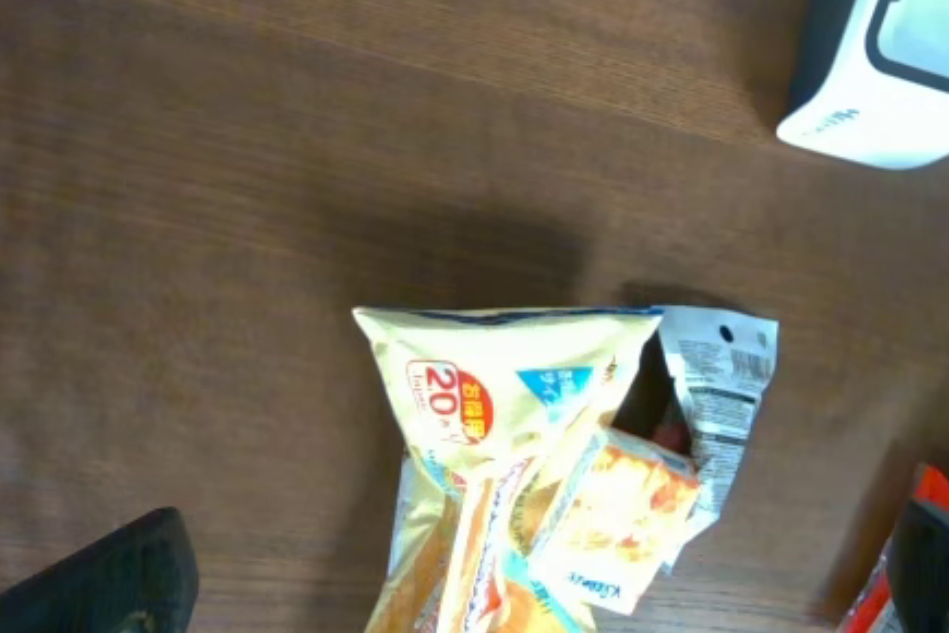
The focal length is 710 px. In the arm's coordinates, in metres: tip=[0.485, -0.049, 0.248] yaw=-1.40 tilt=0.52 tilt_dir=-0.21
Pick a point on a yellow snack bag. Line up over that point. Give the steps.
Yellow snack bag: pixel (509, 378)
Going straight down, the gripper lands at: (446, 392)
Error right in the image ~ 0.025 m
Error up in the image ~ 0.005 m
Image right, in the arm's axes = (cos(yaw), sin(yaw)) = (cos(-1.40), sin(-1.40)) = (0.170, -0.985)
Image up, in the arm's axes = (-sin(yaw), cos(yaw)) = (0.985, 0.170)
Move = error right * image right + error up * image up = 0.025 * (0.170, -0.985) + 0.005 * (0.985, 0.170) = (0.009, -0.024) m
Goal = tip + move = (0.485, -0.049) + (0.009, -0.024) = (0.494, -0.073) m
Length of the move = sqrt(0.009**2 + (-0.024)**2) = 0.026 m
Lined up already (within 0.02 m)? 0.026 >= 0.02, so no
